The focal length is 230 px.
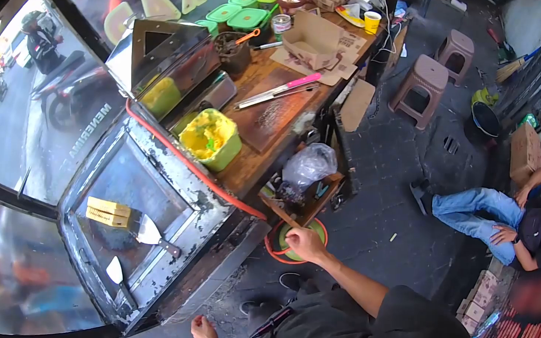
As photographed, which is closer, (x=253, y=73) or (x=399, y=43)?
(x=253, y=73)

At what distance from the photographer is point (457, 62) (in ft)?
4.85

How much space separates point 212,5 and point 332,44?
629 mm

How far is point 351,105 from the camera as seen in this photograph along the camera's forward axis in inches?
46.13

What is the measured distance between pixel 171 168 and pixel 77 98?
5.897 feet

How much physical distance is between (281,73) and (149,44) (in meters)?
0.48

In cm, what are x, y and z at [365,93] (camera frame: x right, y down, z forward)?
(53.6, -41.9, 115.3)

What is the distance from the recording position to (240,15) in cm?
81.5

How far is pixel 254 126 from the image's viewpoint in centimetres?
70.5

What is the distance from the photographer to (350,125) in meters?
1.14

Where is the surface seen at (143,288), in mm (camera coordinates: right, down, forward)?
(-415, 405, 592)

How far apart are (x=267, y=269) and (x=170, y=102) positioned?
1160mm

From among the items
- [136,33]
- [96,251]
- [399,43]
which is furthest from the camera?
[399,43]

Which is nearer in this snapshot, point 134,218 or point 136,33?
point 136,33

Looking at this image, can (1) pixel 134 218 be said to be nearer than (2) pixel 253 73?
Yes

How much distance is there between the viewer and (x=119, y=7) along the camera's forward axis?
52.3 cm

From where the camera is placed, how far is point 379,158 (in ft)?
5.08

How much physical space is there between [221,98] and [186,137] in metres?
0.20

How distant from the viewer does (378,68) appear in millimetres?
1235

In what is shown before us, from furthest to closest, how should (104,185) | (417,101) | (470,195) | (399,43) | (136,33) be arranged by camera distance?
1. (417,101)
2. (399,43)
3. (470,195)
4. (104,185)
5. (136,33)

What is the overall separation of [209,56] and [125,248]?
0.80m

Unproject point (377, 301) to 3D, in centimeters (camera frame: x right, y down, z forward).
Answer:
(21.9, 27.6, 37.4)

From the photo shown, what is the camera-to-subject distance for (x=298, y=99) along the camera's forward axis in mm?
726
